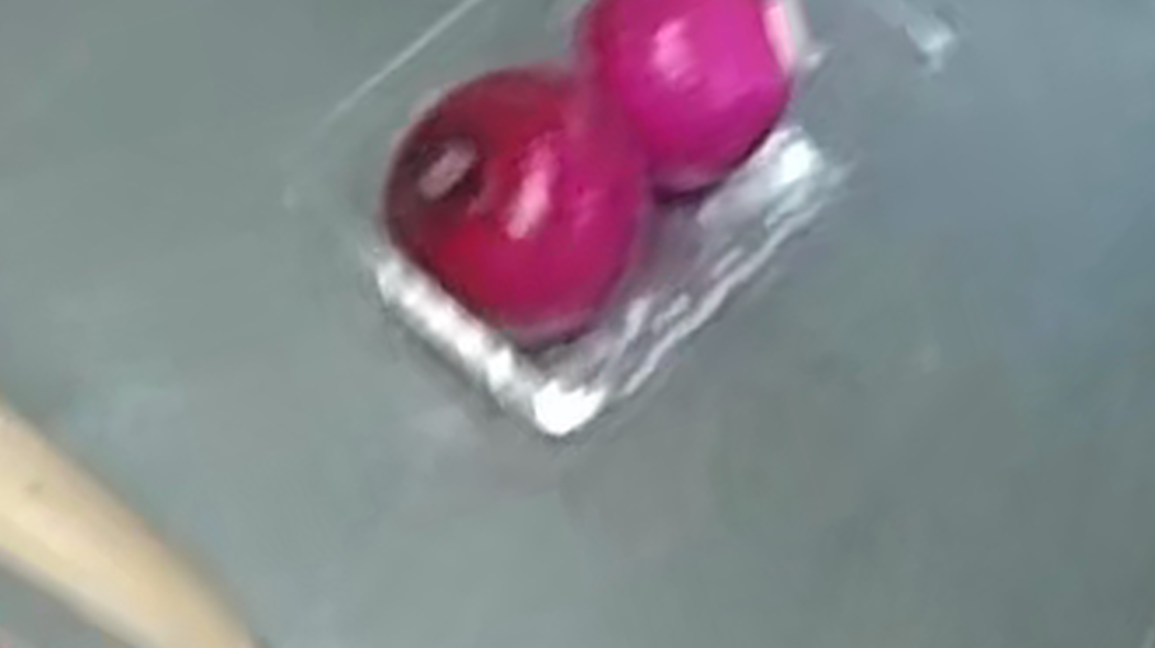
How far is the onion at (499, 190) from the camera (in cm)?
63.6
